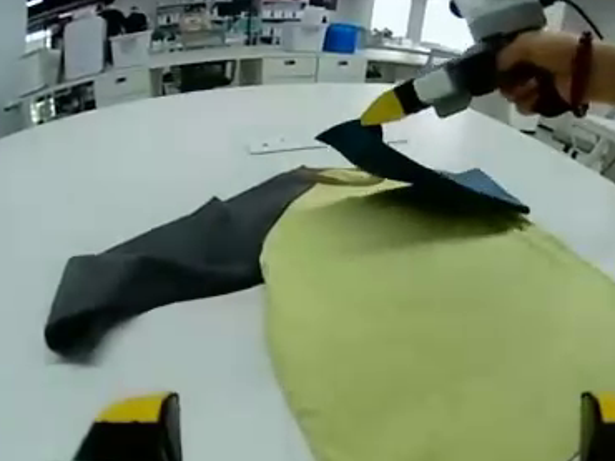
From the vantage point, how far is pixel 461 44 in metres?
4.95

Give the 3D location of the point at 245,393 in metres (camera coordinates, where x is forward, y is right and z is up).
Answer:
(0.206, -0.044, -0.103)

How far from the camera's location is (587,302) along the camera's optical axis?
26.3cm

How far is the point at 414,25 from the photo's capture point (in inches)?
226.17

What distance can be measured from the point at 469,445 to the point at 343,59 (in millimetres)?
2665

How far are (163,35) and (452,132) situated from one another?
566.8 cm

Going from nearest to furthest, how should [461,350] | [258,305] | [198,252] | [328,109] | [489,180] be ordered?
[461,350] → [258,305] → [198,252] → [489,180] → [328,109]

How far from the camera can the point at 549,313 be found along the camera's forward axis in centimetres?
25.5

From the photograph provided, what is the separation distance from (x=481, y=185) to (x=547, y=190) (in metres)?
0.15

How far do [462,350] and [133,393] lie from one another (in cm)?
24.0

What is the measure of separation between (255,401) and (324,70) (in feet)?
8.43

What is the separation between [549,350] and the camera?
0.22 meters

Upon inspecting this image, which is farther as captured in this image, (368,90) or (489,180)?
(368,90)

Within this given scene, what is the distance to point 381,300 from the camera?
0.28m

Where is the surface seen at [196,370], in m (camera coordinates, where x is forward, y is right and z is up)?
(0.220, -0.080, -0.093)

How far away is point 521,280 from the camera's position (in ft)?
0.97

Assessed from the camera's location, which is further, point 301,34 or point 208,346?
point 301,34

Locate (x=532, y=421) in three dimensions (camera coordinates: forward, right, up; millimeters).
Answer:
(171, 144, -128)

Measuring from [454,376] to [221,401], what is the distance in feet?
0.52

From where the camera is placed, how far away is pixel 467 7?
210 millimetres

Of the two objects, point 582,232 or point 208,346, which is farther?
point 582,232

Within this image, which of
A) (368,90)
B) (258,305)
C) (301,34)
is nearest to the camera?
(258,305)

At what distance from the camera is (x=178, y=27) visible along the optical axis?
4.84 meters
